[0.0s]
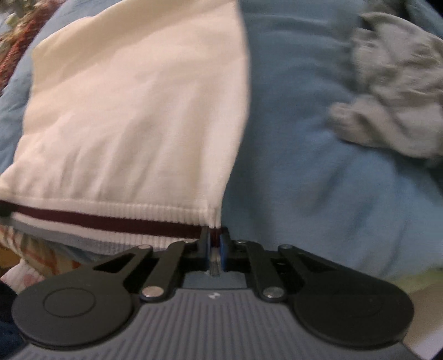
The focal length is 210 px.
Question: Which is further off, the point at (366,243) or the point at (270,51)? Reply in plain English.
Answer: Between the point at (366,243) and the point at (270,51), the one lying at greater depth is the point at (270,51).

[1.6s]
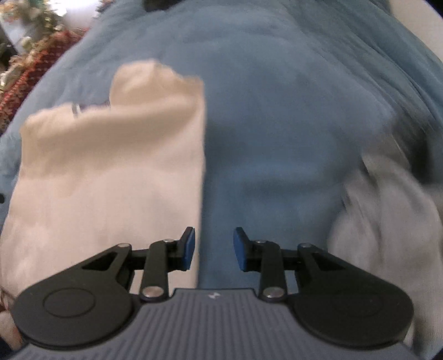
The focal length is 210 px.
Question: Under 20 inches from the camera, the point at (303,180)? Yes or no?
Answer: Yes.

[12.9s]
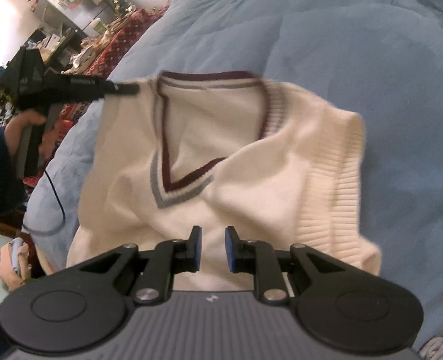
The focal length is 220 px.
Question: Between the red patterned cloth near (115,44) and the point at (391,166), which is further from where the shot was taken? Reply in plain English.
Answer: As for the point at (391,166) and the red patterned cloth near (115,44), the farther away is the red patterned cloth near (115,44).

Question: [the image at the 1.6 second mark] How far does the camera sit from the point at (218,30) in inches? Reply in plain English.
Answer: The photo places the point at (218,30) at a depth of 24.9 inches.

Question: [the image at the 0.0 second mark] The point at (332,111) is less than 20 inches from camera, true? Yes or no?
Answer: Yes.

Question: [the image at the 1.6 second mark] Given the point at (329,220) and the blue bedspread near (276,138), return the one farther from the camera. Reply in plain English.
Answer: Checking the point at (329,220) against the blue bedspread near (276,138), the farther from the camera turns out to be the blue bedspread near (276,138).

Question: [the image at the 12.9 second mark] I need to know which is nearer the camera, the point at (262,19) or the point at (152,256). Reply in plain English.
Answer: Checking the point at (262,19) against the point at (152,256), the one with less depth is the point at (152,256).

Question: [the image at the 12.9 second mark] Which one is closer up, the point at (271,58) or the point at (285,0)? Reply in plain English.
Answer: Comparing how far the point at (271,58) and the point at (285,0) are from the camera, the nearer is the point at (271,58).

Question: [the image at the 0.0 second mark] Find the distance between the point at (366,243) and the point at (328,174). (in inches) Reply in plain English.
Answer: A string stretched from the point at (366,243) to the point at (328,174) would measure 3.9 inches.

